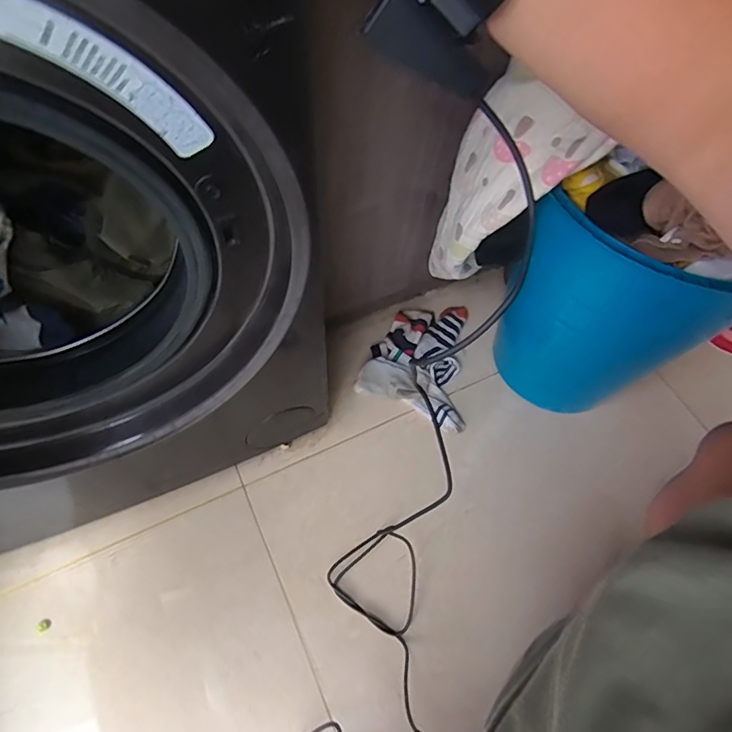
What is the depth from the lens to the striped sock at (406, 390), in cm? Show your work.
Edges: (357, 377), (465, 424)
Actual size across the line of sight: about 21.1 cm
Size in pixels = sqrt((465 - 357)^2 + (424 - 377)^2) = 118 px
Focal length: about 480 px
Depth = focal length * actual size / size in pixels = 480 * 21.1 / 118 = 85.8 cm
